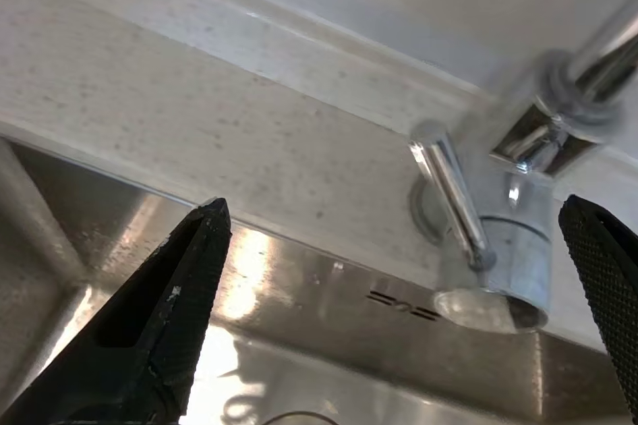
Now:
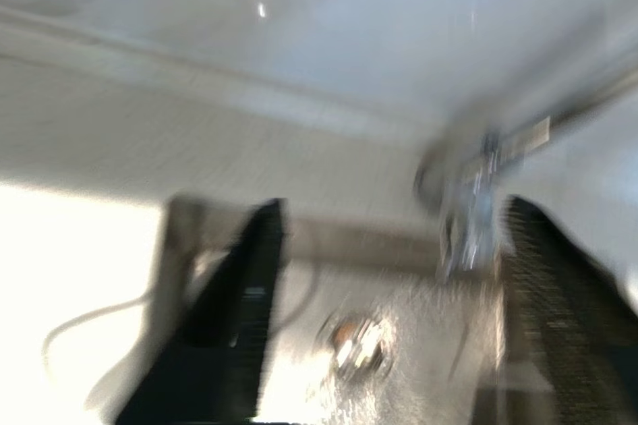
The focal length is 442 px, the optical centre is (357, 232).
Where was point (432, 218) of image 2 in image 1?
[430, 247]
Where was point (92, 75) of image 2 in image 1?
out of view
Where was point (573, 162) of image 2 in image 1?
out of view
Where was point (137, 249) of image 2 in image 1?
out of view
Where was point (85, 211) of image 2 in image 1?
out of view
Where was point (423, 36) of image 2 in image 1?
out of view
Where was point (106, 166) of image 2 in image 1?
out of view
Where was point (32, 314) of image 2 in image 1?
out of view
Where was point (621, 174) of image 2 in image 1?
out of view
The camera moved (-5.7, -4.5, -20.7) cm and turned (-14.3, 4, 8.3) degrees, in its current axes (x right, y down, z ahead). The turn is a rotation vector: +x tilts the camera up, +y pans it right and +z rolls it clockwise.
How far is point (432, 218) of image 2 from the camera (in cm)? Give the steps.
Same point in image 1: (430, 247)
Lens distortion: small
Without the rotation = (430, 247) rotated by (14.3, -4, -8.3) degrees = (393, 127)
Parallax in y = 127 − 218 = -91 px
Pixels from centre = 127 − 232 = -105 px
Depth = (focal length × move down − pixels from centre × move ahead) ÷ parallax = (442 × (-4.5) − (-105) × (-20.7)) ÷ (-91) = (-1989 − 2173.5) ÷ (-91) = -4162.5 ÷ (-91) = 45.7 cm
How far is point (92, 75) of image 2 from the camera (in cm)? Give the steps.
Same point in image 1: out of view, so can't triangulate
Depth by eye ≈ 35.4 cm
